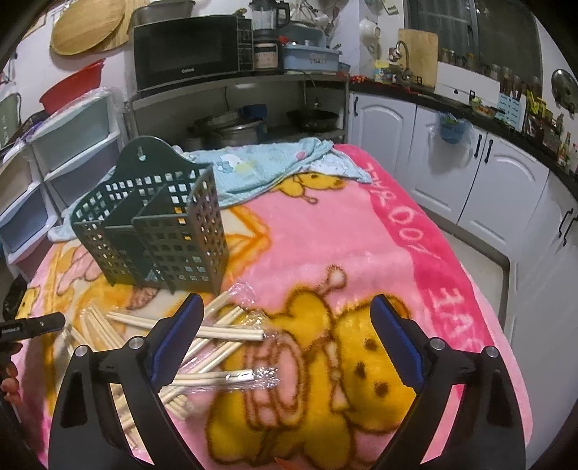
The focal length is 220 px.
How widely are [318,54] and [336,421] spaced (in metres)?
1.35

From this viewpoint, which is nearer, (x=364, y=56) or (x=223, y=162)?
(x=223, y=162)

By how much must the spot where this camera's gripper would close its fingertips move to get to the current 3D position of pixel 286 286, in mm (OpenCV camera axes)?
(-1, 15, 100)

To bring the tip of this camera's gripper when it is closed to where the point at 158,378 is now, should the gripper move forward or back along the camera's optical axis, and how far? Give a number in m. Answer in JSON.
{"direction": "back", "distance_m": 0.072}

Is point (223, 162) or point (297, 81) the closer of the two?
point (223, 162)

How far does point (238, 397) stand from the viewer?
14.6cm

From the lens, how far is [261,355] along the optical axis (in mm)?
177

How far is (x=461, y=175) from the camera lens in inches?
33.63

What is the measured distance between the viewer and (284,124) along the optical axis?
1.33 meters

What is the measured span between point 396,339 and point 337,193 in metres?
0.32

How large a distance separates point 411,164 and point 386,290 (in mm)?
1142

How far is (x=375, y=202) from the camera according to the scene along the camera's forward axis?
339 mm

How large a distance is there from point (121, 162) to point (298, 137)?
1048mm

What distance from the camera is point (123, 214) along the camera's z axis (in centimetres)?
19.3

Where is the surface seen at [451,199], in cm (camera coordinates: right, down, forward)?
(91.0, -21.3, 97.1)

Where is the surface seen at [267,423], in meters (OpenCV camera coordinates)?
(-0.015, 0.147, 0.129)

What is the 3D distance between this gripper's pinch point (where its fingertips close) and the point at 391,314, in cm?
6.1

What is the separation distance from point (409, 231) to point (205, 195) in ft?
0.91

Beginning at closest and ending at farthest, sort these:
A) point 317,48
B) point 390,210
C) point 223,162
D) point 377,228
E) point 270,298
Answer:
point 270,298, point 377,228, point 390,210, point 223,162, point 317,48

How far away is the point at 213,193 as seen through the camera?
21.3cm

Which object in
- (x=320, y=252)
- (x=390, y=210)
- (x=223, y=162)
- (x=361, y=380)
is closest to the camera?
(x=361, y=380)

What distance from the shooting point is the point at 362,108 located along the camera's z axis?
1109 millimetres

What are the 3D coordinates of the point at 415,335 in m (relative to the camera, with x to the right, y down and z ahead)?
(0.053, 0.040, 0.073)

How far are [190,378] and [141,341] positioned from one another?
0.12m

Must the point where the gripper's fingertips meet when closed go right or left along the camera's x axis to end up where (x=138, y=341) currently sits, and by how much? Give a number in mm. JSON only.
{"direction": "left", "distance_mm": 59}

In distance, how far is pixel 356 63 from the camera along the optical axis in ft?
3.77

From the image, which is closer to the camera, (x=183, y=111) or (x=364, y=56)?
(x=183, y=111)
